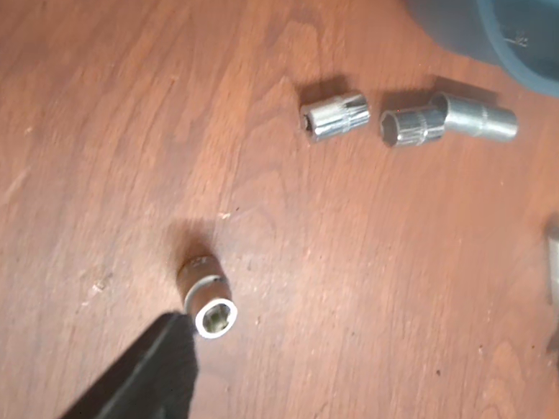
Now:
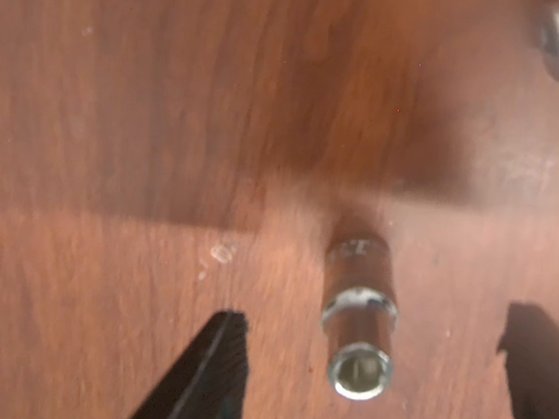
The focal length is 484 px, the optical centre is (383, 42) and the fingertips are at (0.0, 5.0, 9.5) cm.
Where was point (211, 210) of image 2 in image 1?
[99, 250]
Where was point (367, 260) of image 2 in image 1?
[210, 266]
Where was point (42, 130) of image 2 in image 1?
out of view
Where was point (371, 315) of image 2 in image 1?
[217, 289]
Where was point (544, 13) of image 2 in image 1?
[305, 110]
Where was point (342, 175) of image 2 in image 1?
[192, 215]
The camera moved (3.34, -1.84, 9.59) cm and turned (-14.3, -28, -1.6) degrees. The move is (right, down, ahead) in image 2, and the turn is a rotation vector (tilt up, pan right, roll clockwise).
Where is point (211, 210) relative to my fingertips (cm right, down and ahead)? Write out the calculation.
Match in image 1: (99, 250)
Lens distortion: small
With the camera's turn undone = (99, 250) rotated by (14.3, 28, 1.6) degrees = (369, 95)
Parallax in x = 369 - 211 = 158 px
Pixels from centre = 369 - 383 = -14 px
Depth = (focal length · move right - pixels from centre · move ahead) / parallax = (484 · 3.34 - (-14) · 9.59) / 158 = (1616.56 - (-134.26)) / 158 = 1750.82 / 158 = 11.1 cm
Right of the camera ≈ -3.9 cm
Down from the camera ≈ 3.6 cm
From the fingertips = (right, down, depth) - fingertips = (-3.9, 3.6, 11.1) - (0.0, 5.0, 9.5) = (-3.9, -1.4, 1.6) cm
If I closed now, would that point be between the fingertips? no
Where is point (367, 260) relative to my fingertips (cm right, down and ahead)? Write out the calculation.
Match in image 1: (210, 266)
Lens distortion: small
With the camera's turn undone = (210, 266) rotated by (14.3, 28, 1.6) degrees = (455, 122)
Parallax in y = 122 - 260 = -138 px
Pixels from centre = 122 - 42 = 80 px
Depth = (focal length · move down - pixels from centre · move ahead) / parallax = (484 · (-1.84) - 80 · 9.59) / (-138) = (-890.56 - 767.2) / (-138) = -1657.76 / (-138) = 12.0 cm
Right of the camera ≈ -0.4 cm
Down from the camera ≈ 5.1 cm
From the fingertips = (right, down, depth) - fingertips = (-0.4, 5.1, 12.0) - (0.0, 5.0, 9.5) = (-0.4, 0.1, 2.5) cm
If I closed now, would that point be between the fingertips? no
